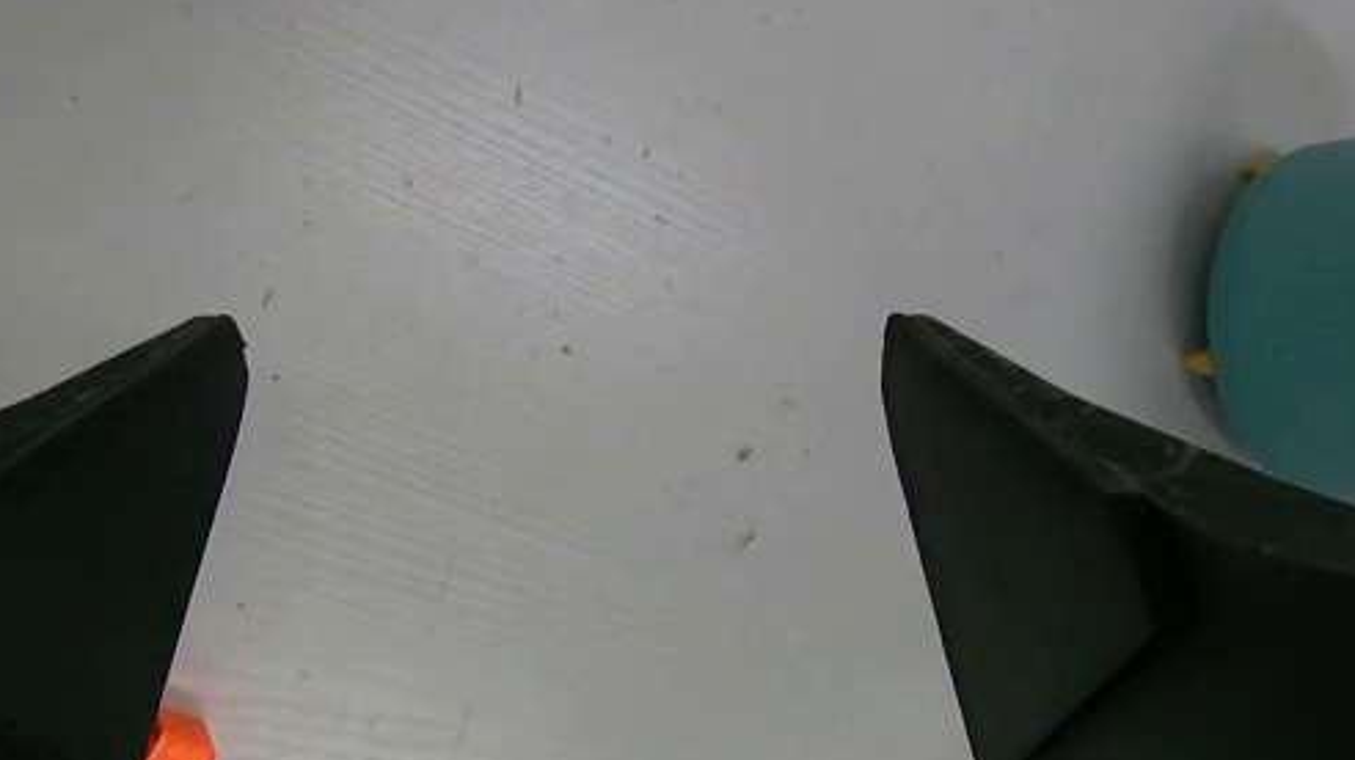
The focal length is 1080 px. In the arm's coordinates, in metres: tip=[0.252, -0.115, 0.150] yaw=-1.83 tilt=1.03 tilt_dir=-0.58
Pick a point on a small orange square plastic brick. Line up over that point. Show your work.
Small orange square plastic brick: pixel (183, 750)
Going straight down, the gripper lands at: (319, 318)
Gap right in the image ~ -0.033 m
Gap up in the image ~ -0.099 m
Image right, in the arm's axes = (cos(yaw), sin(yaw)) = (cos(-1.83), sin(-1.83)) = (-0.256, -0.967)
Image up, in the arm's axes = (-sin(yaw), cos(yaw)) = (0.967, -0.256)
Move = gap right * image right + gap up * image up = -0.033 * (-0.256, -0.967) + (-0.099) * (0.967, -0.256) = (-0.087, 0.057) m
Target = tip + move = (0.252, -0.115) + (-0.087, 0.057) = (0.165, -0.058) m
Distance to move = sqrt((-0.087)**2 + 0.057**2) = 0.104 m
Lined up already (within 0.02 m)? 0.104 >= 0.02, so no
